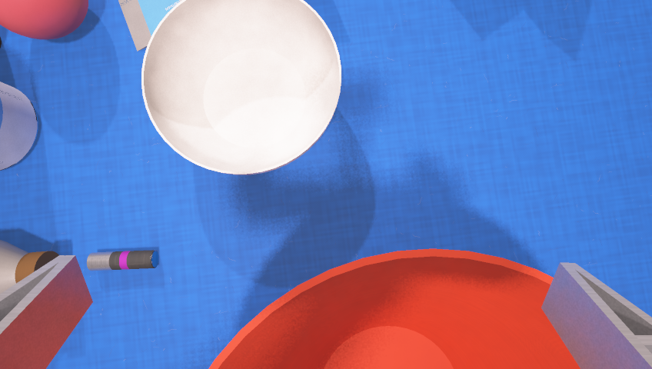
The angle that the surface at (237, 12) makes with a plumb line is 28 degrees.
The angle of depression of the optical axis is 85 degrees.
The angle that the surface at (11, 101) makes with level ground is 90 degrees.
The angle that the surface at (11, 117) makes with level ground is 90 degrees.
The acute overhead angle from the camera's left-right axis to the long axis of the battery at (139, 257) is 2 degrees.
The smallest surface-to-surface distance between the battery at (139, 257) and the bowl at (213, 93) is 8 cm.
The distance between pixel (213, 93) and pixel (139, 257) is 14 cm.
